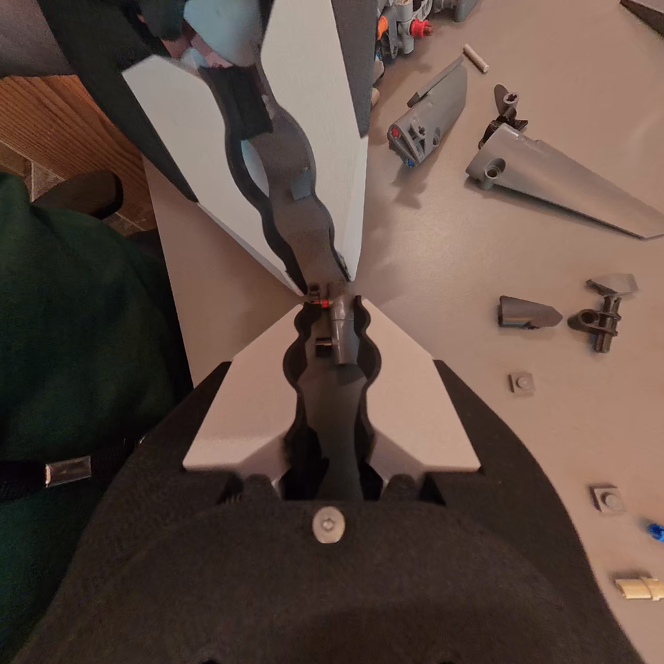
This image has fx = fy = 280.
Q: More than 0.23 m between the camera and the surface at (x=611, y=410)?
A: No
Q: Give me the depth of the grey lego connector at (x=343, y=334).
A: About 0.144 m
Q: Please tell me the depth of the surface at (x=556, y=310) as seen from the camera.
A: About 0.124 m
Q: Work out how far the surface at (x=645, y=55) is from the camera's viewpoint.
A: About 0.137 m
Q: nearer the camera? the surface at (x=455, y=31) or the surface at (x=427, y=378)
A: The surface at (x=427, y=378)
